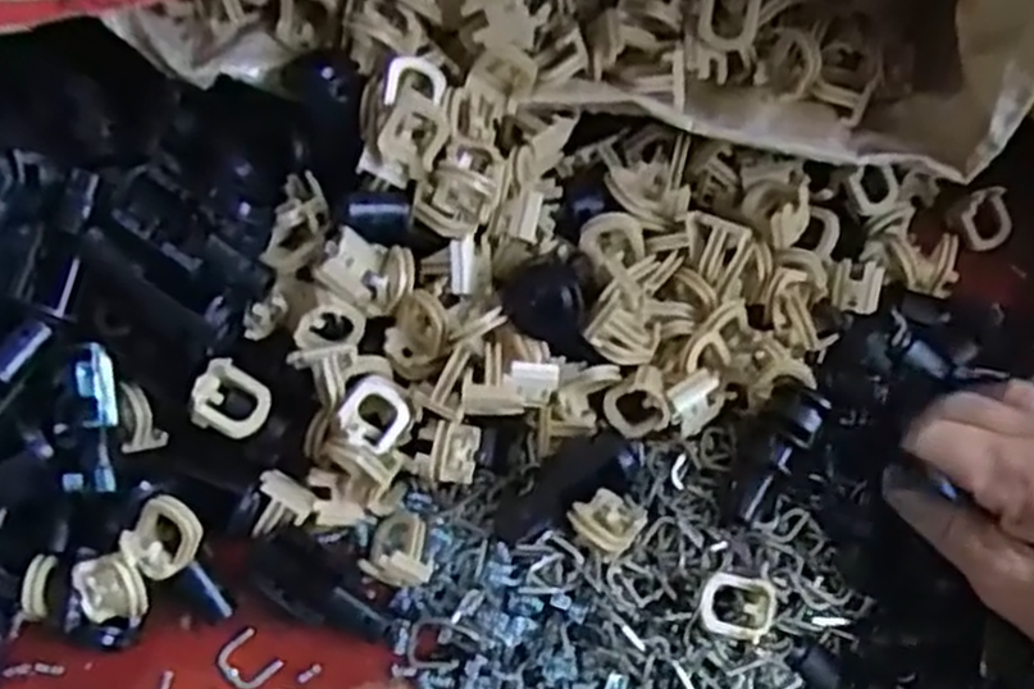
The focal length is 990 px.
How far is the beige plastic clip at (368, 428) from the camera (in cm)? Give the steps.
Edge pixels: (344, 396), (408, 430)
Physical size ≈ 2.5 cm
Apparent size = √((408 − 344)² + (430 − 396)²) = 72 px
Distance from the camera = focal length × physical size ÷ apparent size = 990 × 2.5 ÷ 72 = 34.4 cm
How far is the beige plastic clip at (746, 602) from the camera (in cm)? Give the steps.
Edge pixels: (697, 607), (777, 607)
Physical size ≈ 2.8 cm
Apparent size = 777 − 697 = 80 px
Distance from the camera = focal length × physical size ÷ apparent size = 990 × 2.8 ÷ 80 = 34.6 cm
